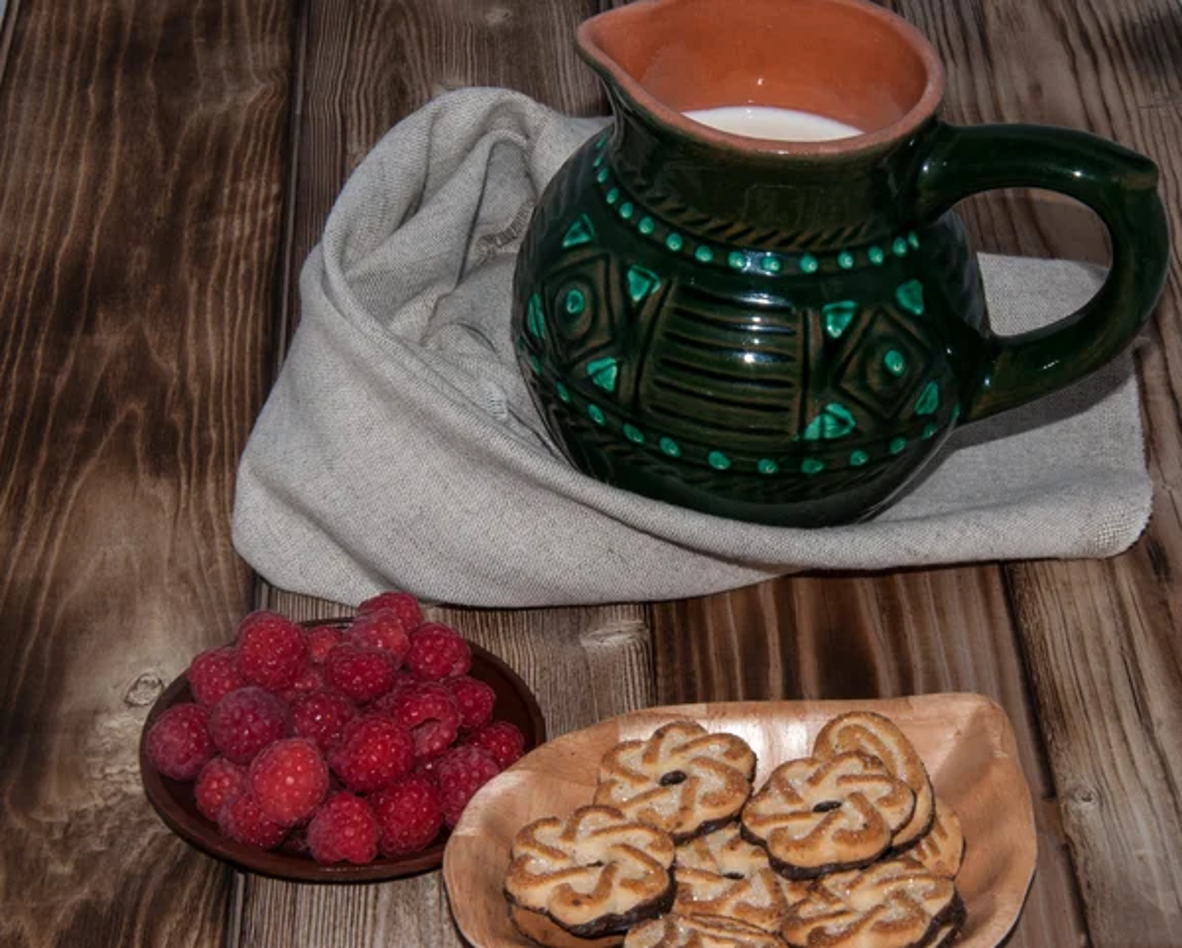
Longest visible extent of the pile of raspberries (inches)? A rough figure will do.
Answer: 4 in
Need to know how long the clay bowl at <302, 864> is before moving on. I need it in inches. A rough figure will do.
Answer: 4 in
